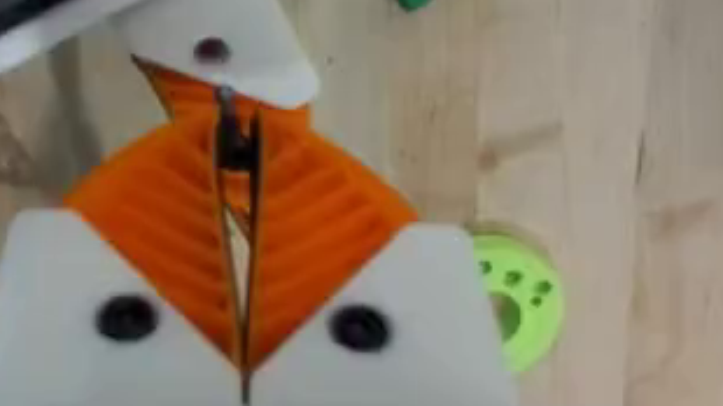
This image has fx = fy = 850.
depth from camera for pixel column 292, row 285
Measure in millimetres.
158 millimetres

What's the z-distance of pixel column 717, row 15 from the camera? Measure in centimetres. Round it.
46 centimetres

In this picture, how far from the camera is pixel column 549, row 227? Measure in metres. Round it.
0.50 metres

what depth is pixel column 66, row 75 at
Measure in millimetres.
388 millimetres

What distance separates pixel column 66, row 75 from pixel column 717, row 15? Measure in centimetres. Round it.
33 centimetres

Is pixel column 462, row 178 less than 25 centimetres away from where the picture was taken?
No

